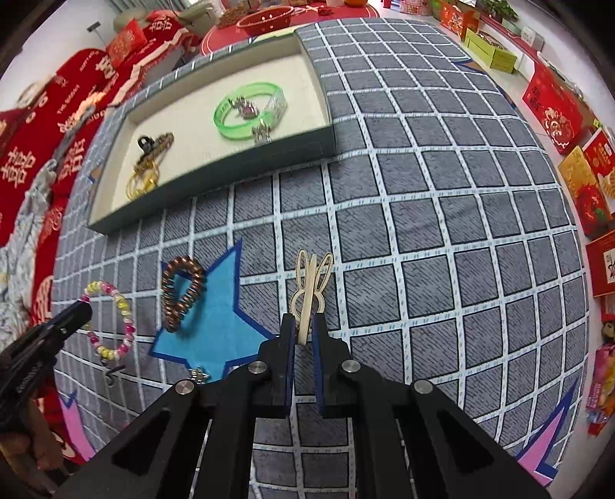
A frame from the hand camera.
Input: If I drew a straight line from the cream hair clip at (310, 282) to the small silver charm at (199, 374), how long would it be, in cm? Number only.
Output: 11.3
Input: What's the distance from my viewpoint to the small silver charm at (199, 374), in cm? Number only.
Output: 15.4
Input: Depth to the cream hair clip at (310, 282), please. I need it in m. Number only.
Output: 0.135
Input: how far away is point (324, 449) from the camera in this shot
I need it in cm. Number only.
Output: 12.6
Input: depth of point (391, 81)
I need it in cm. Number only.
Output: 18.0
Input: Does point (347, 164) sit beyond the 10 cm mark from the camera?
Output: Yes.
